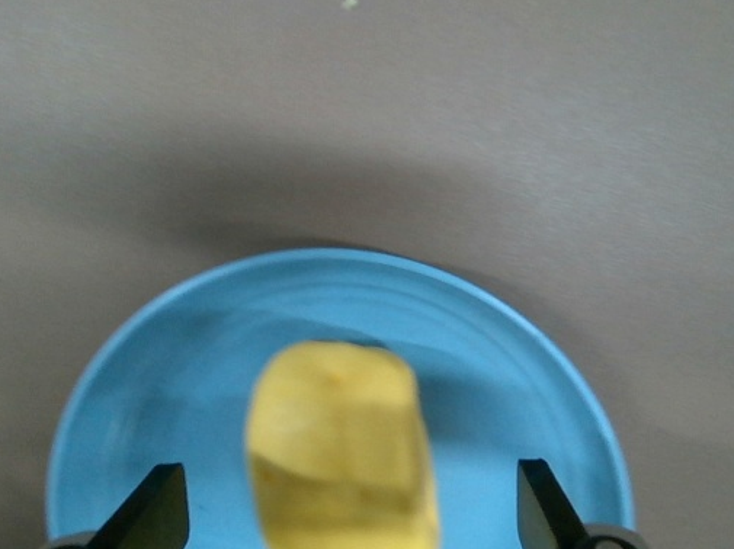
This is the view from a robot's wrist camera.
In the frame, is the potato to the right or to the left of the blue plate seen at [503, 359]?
left
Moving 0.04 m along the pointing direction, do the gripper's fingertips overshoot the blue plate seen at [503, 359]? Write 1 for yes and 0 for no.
1
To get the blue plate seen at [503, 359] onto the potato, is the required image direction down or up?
down
